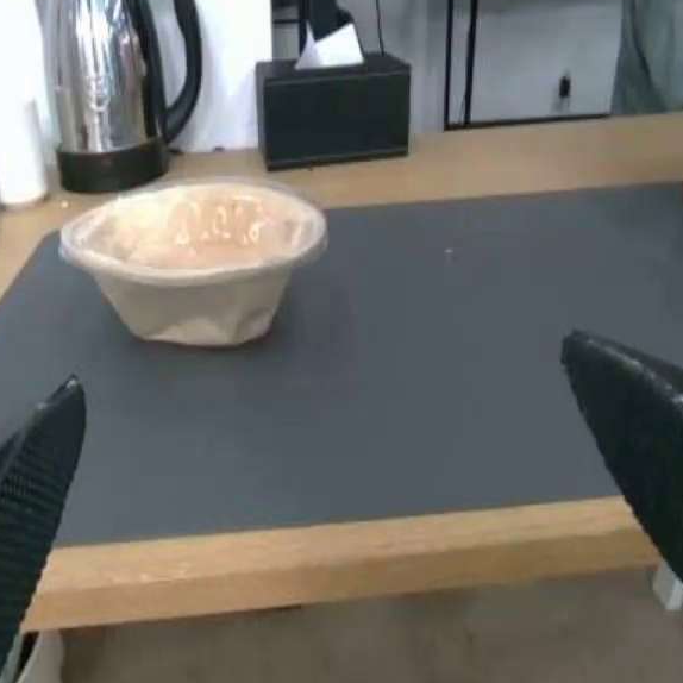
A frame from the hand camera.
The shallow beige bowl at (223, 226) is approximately 162 mm in width.
